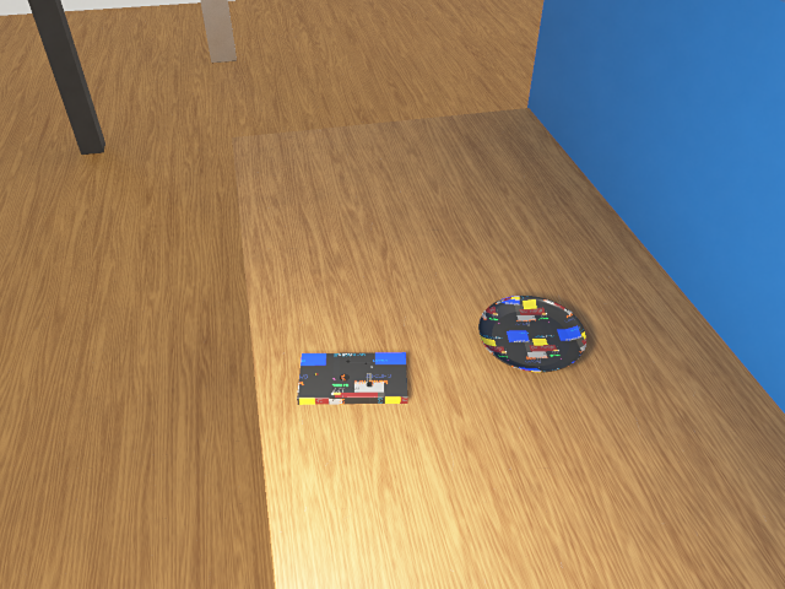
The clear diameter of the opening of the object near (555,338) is 0.20 m.
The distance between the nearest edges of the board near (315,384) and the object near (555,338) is 0.15 m.
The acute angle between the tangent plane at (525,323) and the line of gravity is 90°.
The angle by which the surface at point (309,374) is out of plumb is 89°.
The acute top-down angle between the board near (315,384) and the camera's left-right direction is 1°.
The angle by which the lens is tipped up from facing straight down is 48°.
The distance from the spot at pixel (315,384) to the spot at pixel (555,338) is 0.47 m.
